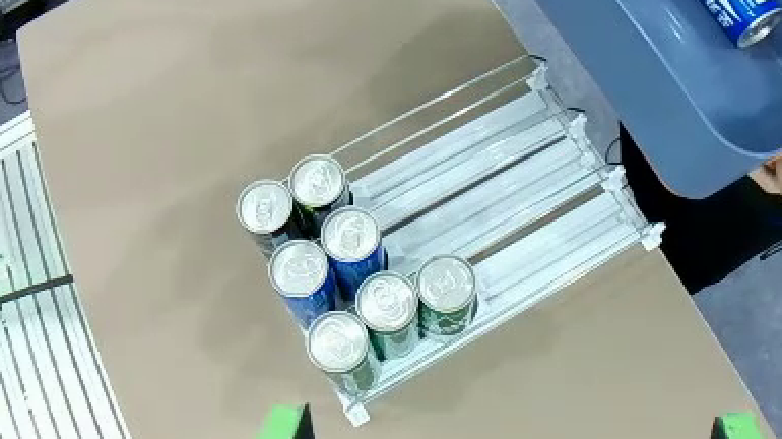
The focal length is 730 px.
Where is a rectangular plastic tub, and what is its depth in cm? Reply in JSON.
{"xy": [750, 98], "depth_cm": 59.6}
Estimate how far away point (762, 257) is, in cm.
177.6
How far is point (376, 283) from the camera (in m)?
0.60
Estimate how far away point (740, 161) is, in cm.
49.7
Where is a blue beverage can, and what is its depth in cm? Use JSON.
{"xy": [303, 277], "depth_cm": 60.1}
